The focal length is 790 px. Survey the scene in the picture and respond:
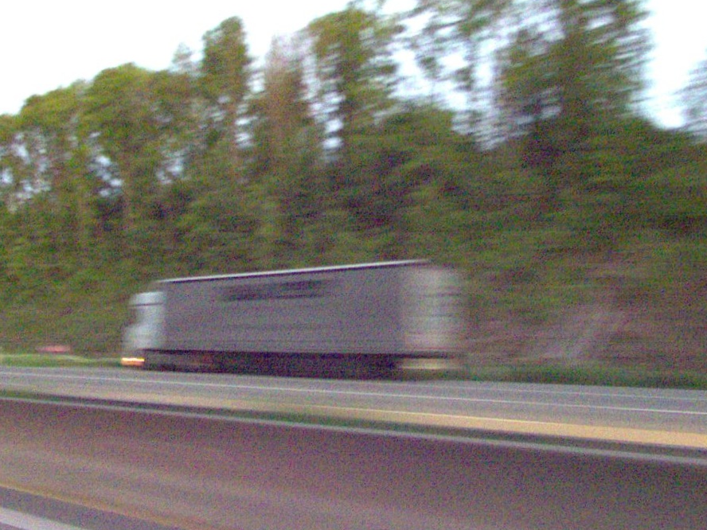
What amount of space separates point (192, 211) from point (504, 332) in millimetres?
41207

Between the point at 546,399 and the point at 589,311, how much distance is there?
23.0 m

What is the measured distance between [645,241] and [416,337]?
2348cm

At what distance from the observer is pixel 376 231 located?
6303 cm

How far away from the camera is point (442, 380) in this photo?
30.2 meters

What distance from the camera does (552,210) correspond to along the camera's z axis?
193 feet

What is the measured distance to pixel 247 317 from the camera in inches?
1250

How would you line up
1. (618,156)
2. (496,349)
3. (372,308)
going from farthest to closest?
(618,156) → (496,349) → (372,308)

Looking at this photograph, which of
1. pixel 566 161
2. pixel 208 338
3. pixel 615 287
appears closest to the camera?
pixel 208 338

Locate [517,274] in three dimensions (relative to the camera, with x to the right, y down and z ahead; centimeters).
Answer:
(1038, 69, 5154)

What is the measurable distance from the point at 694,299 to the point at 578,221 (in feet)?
40.6

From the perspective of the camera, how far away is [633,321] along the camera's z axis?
40.6 meters

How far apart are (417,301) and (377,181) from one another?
128 ft

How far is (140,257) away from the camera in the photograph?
75.8 metres

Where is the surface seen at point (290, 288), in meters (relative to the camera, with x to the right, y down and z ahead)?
(-2.48, 0.90, 30.61)

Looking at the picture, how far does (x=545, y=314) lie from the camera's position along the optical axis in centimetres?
4344

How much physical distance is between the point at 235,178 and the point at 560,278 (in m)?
30.1

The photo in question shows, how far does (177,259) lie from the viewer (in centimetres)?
7325

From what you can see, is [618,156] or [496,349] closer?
[496,349]

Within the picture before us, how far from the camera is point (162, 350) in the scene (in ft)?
114

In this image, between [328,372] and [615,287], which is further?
[615,287]

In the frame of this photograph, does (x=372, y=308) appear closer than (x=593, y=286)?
Yes

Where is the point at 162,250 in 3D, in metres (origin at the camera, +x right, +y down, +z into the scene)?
(-17.76, -1.35, 72.82)
